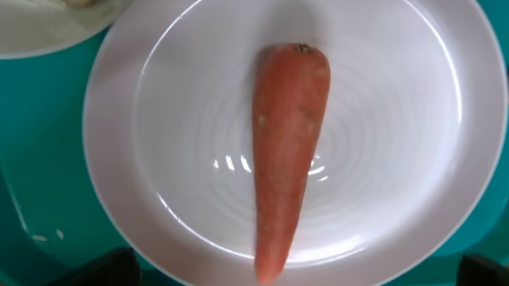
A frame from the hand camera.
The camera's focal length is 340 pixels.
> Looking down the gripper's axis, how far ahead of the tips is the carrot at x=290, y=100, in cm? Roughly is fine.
5 centimetres.
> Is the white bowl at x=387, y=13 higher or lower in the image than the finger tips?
Higher.
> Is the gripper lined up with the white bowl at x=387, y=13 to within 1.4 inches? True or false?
False.
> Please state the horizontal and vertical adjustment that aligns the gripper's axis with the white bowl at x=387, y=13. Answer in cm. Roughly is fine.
Right by 4 centimetres, then up by 6 centimetres.
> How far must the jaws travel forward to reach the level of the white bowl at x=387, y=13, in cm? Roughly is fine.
8 centimetres.
